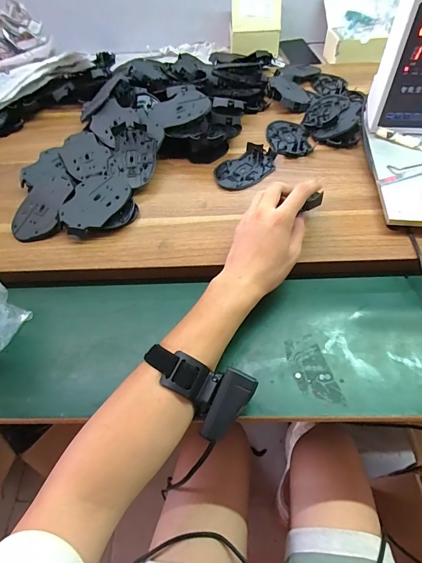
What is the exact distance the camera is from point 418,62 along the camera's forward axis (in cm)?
46.6

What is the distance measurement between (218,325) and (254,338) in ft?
0.262

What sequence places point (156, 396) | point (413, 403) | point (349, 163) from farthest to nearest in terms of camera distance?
point (349, 163) > point (413, 403) > point (156, 396)

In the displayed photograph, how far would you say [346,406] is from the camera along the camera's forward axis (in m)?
0.341

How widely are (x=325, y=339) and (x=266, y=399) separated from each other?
102 mm

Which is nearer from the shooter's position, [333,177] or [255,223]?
[255,223]

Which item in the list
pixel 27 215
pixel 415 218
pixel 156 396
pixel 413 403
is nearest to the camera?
pixel 156 396

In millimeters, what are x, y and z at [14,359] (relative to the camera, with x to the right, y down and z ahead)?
(-231, 91, 387)

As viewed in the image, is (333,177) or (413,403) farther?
(333,177)

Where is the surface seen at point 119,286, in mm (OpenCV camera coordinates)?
(-121, 7, 437)

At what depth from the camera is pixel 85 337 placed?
40.2 centimetres

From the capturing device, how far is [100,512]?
26.1 cm

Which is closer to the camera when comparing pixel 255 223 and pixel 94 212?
pixel 255 223

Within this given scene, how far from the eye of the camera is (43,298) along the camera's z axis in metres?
0.423

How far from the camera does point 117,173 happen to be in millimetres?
520

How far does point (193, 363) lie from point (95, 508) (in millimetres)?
136

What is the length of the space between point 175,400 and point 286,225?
0.708ft

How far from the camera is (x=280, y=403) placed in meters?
0.346

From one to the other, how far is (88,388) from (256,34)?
935mm

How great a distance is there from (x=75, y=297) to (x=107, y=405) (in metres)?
0.169

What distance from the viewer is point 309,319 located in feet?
1.340

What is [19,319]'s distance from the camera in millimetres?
416

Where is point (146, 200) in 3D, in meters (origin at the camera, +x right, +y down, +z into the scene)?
(-0.101, -0.128, 0.516)
